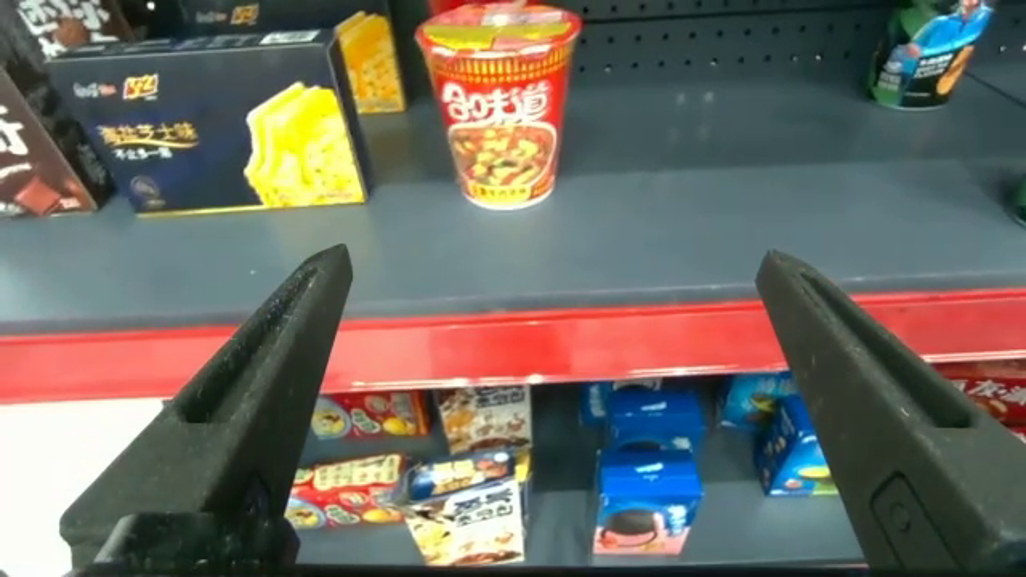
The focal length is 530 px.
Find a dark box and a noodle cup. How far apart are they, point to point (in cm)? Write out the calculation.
Dark box: pixel (210, 119), depth ≈ 31.2 cm
Noodle cup: pixel (500, 104), depth ≈ 29.1 cm
Offset in the image plane ≈ 17.1 cm
Depth offset = 31.2 - 29.1 = 2.1 cm
Straight-line distance = sqrt(offset in the image plane^2 + depth offset^2) = sqrt(17.1^2 + 2.1^2) = 17.2 cm
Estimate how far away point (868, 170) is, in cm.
37.3
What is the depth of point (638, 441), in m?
0.545
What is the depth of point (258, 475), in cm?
8.1
